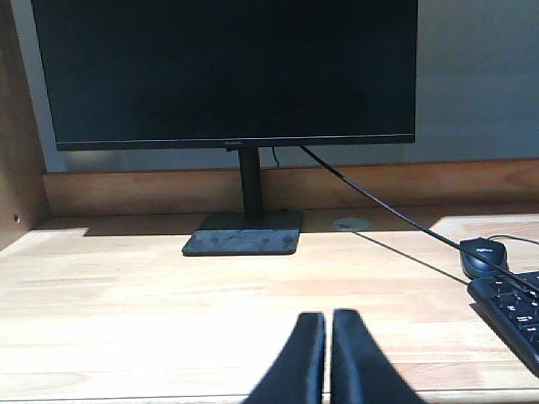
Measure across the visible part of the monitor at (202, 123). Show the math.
True size ≈ 52.9 cm
Edge pixels: (52, 123), (414, 123)
Size in the image = 414 − 52 = 362 px
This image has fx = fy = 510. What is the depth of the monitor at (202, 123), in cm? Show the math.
Depth = focal length × true size ÷ size in the image = 510 × 52.9 ÷ 362 = 74.5 cm
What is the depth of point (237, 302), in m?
0.629
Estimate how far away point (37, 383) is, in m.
0.491
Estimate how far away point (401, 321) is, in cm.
57.8
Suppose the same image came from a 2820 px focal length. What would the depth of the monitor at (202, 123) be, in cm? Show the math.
Depth = focal length × true size ÷ size in the image = 2820 × 52.9 ÷ 362 = 412.1 cm
